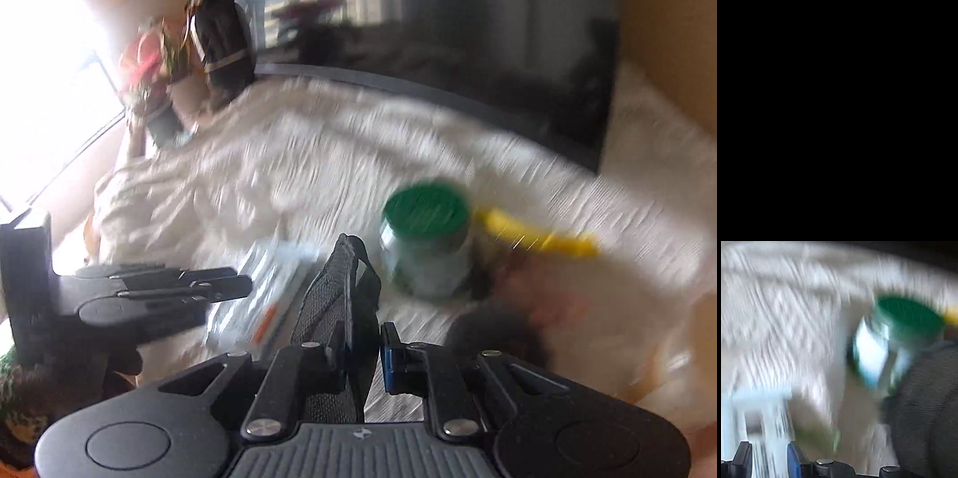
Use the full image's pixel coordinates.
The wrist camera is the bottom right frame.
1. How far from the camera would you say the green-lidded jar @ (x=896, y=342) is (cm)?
24.7
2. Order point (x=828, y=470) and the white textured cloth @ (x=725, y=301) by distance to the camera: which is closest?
point (x=828, y=470)
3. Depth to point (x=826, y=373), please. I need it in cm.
25.7
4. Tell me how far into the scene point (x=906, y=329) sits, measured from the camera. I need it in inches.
9.6
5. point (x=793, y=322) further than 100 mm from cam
yes
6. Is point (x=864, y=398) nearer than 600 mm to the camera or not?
yes
